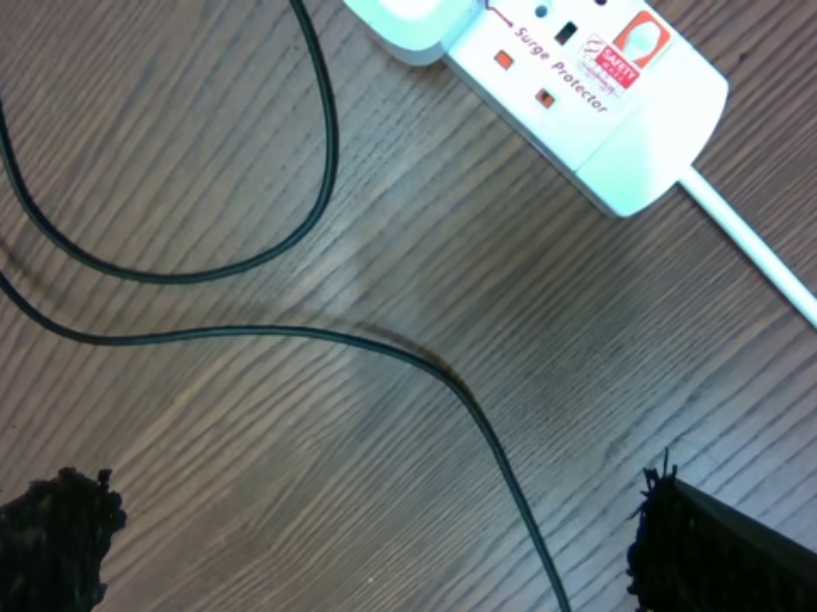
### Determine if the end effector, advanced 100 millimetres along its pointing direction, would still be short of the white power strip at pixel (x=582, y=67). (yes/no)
Yes

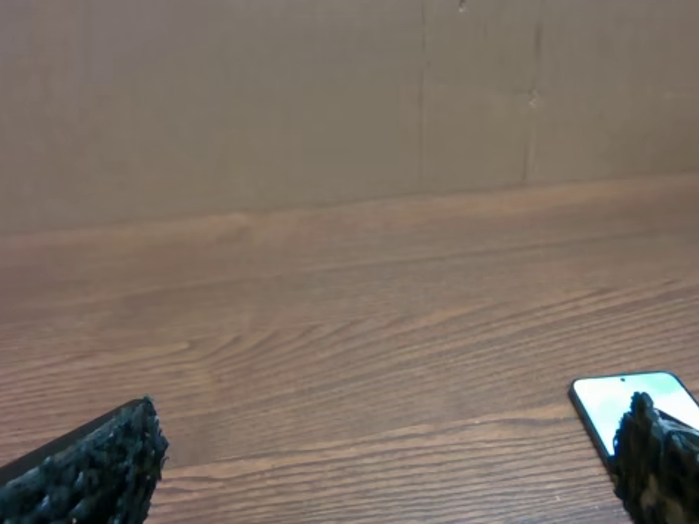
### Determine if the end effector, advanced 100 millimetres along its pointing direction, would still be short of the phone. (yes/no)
Yes

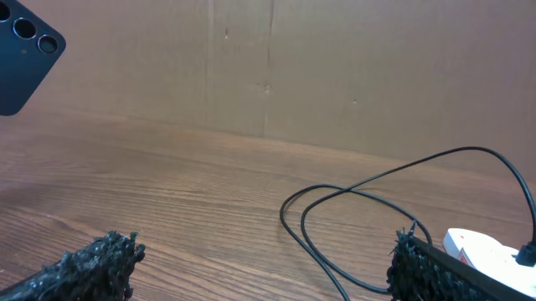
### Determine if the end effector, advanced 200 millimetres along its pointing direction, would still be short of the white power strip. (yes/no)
No

